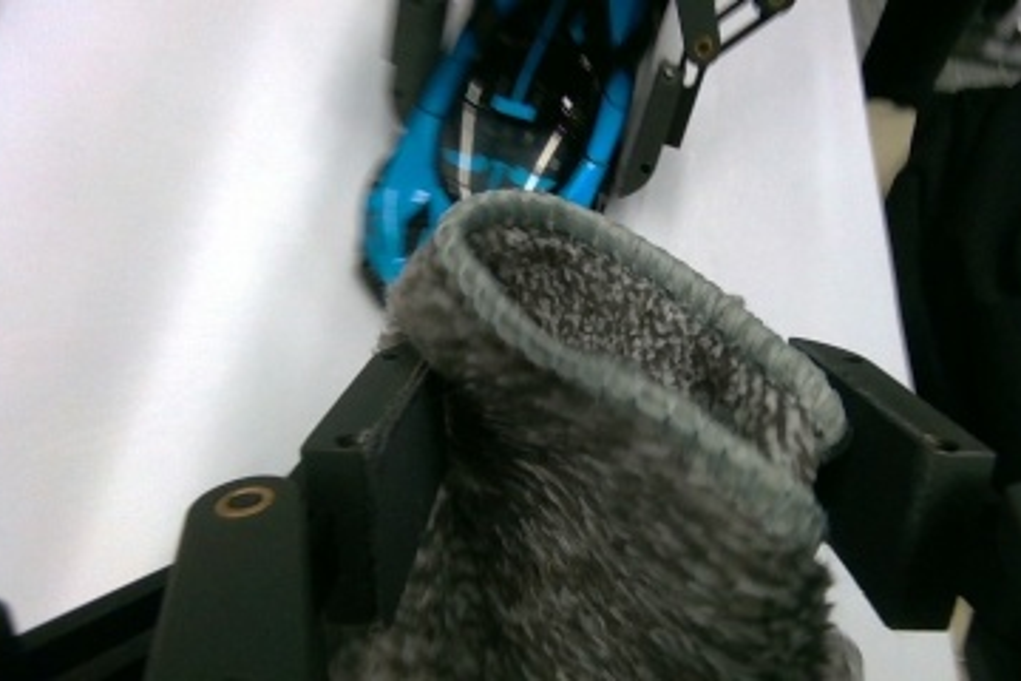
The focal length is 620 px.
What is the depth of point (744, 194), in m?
0.216
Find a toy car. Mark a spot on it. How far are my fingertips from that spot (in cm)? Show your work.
Where the fingertips would meet: pixel (611, 381), depth ≈ 11.4 cm
Toy car: pixel (514, 123), depth ≈ 18.9 cm
Ahead = object depth − fingertip depth = 18.9 − 11.4 = 7.5 cm
Right of the fingertips ≈ -2.3 cm
Down from the fingertips ≈ -7.4 cm
Total distance = √(ahead² + right² + down²) = √(7.5² + (-2.3)² + (-7.4)²) = 10.8 cm
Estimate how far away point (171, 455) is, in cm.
16.8
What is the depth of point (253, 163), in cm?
20.5
